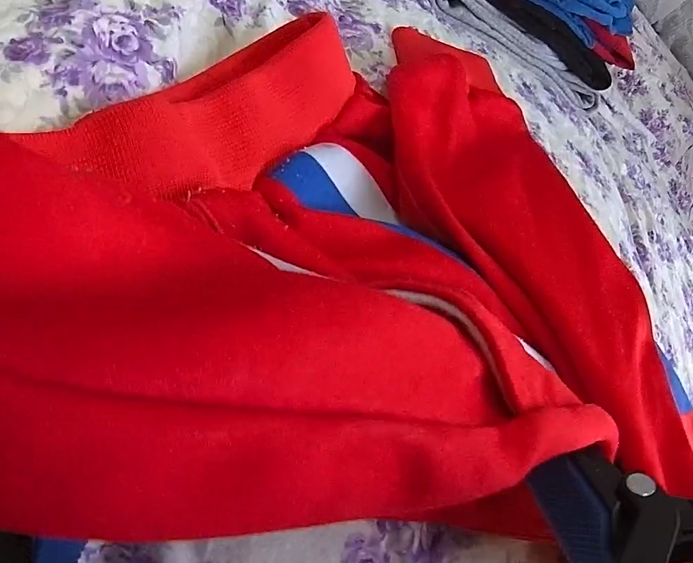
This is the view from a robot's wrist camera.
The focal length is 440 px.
**Question:** is the surface at (613, 251) closer than 0.25 metres to the camera
**Answer:** Yes.

**Question:** how about the surface at (520, 2), is it farther than 0.59 metres from the camera
**Answer:** No.

**Question:** Tell me how far into the scene the surface at (483, 298) sits, measured from the camera. Answer in metres.
**Answer:** Around 0.142 metres.

**Question:** Does the surface at (116, 127) fall at a range of less than 0.2 metres from the camera?
**Answer:** Yes.

**Question:** I want the one farther from the camera, the surface at (149, 49) or the surface at (119, 545).
**Answer:** The surface at (149, 49).

**Question:** Estimate how far from the lens the surface at (199, 74) is. Answer in metres.
**Answer:** Around 0.138 metres.

**Question:** How far off is the surface at (199, 74) from the surface at (149, 49) in metres?
**Answer:** Around 0.022 metres.

**Question:** Using depth, how far is the surface at (483, 298) from the surface at (116, 127) in metres?
**Answer:** Around 0.122 metres.

